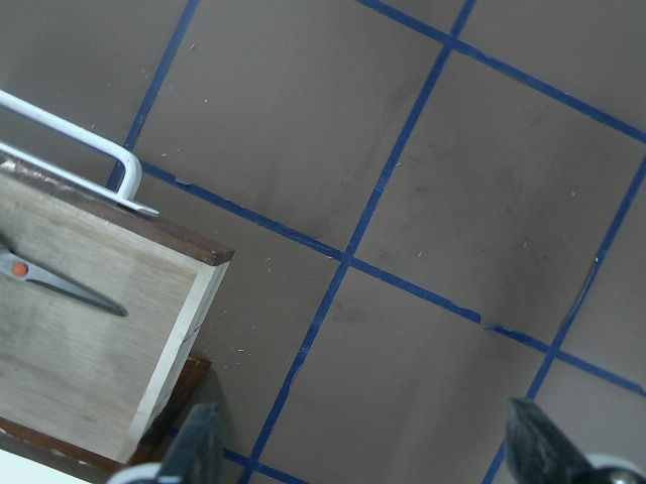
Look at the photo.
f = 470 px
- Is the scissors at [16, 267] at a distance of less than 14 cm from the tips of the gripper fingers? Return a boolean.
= false
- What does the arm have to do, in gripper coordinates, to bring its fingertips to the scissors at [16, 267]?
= 23.8 cm to the left, 2.1 cm up, 17.9 cm forward
